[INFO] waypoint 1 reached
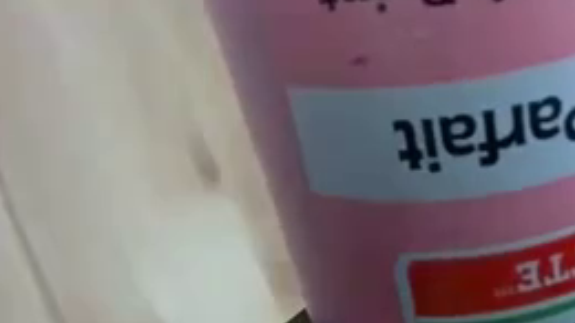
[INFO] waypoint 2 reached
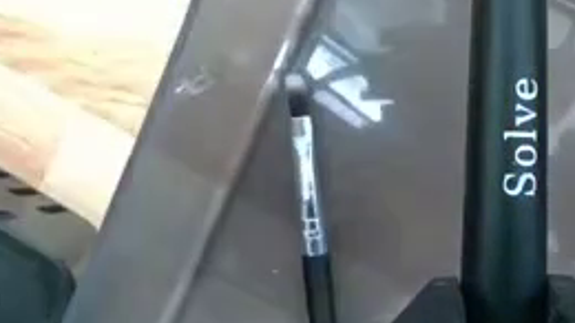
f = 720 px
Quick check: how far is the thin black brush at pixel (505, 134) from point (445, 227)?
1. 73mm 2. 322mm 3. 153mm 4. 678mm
1.
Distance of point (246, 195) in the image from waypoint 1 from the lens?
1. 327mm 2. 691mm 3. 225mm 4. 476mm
1.
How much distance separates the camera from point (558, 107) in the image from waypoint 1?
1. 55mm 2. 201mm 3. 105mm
1.
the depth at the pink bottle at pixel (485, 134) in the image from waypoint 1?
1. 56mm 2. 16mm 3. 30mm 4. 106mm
1.
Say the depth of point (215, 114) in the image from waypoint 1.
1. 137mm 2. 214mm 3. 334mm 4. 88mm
3.
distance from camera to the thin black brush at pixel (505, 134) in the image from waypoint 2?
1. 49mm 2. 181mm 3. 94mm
3.
